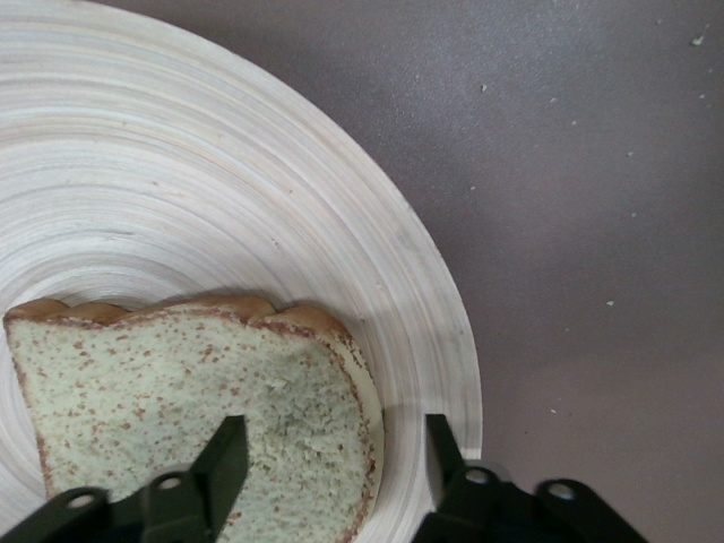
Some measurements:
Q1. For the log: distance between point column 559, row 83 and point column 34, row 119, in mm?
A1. 193

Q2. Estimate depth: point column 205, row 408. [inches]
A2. 6.6

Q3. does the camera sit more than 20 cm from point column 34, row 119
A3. No

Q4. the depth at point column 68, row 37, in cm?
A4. 13.5

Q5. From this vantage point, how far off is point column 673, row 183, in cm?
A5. 17.7

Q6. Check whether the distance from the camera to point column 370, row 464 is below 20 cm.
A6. Yes

